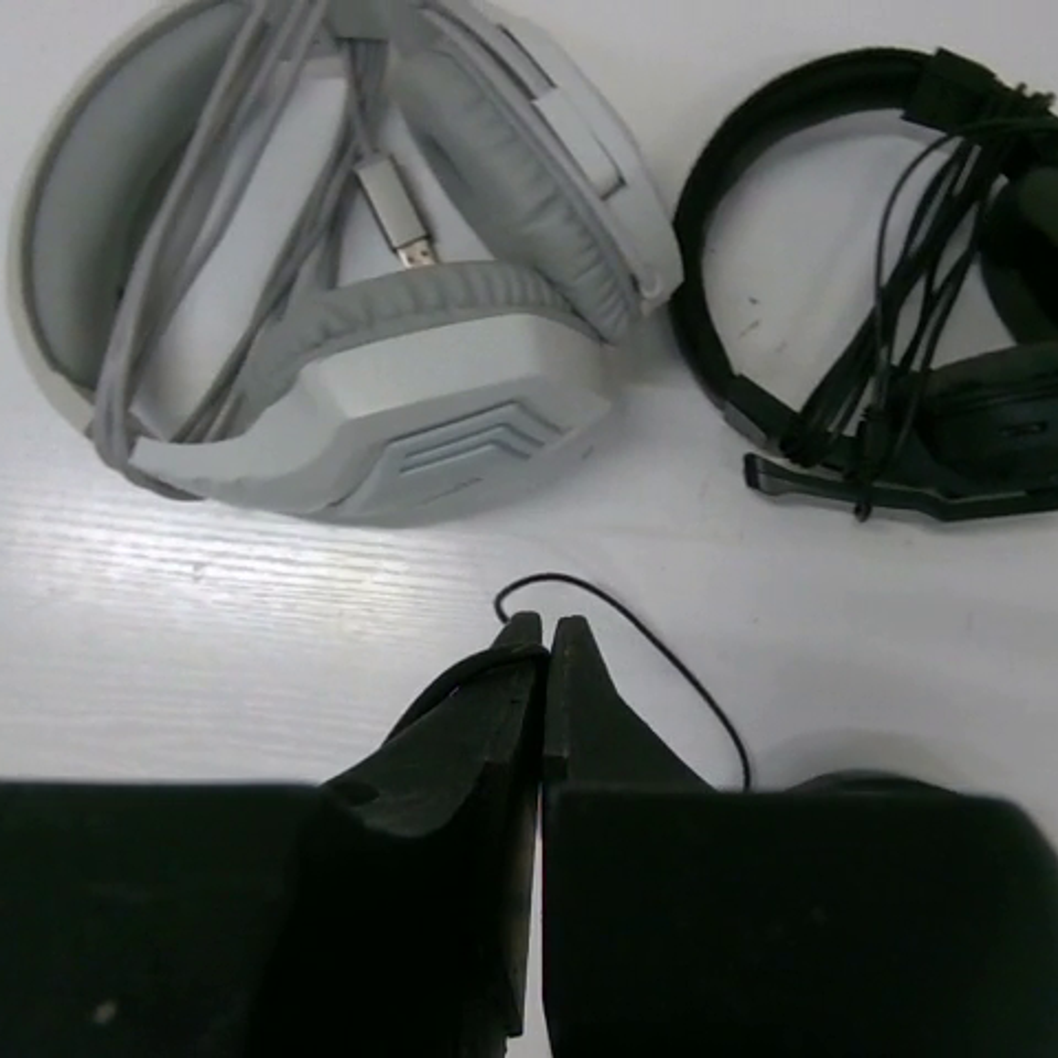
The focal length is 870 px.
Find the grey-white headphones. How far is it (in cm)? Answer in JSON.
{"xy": [384, 395], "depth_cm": 23.8}
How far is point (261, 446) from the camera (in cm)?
25.8
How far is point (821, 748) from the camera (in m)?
0.325
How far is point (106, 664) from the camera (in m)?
0.318
